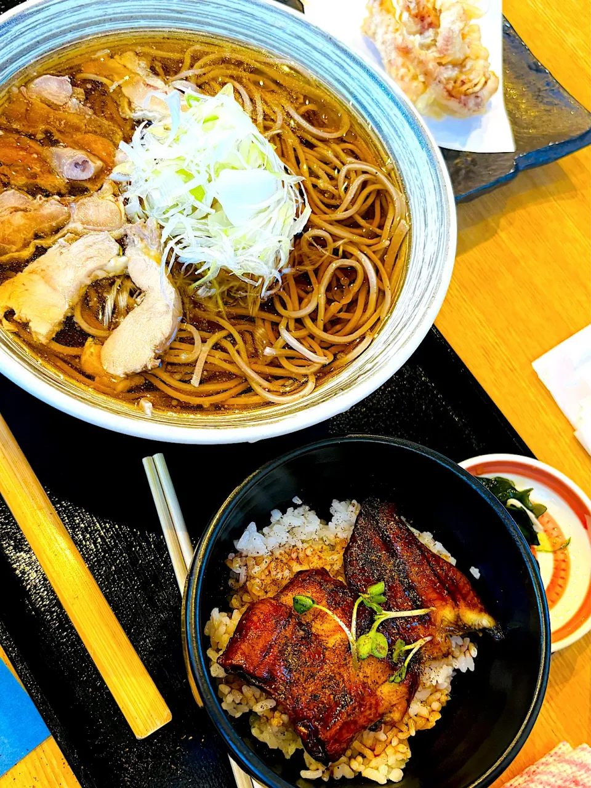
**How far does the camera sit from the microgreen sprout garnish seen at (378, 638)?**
roughly 29.8 centimeters

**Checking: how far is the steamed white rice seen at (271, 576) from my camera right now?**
roughly 32.3 centimeters

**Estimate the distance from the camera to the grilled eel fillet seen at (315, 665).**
roughly 29.5 centimeters

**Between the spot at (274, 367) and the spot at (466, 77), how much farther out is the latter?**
roughly 6.0 centimeters

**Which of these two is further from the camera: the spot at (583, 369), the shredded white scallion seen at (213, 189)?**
the spot at (583, 369)

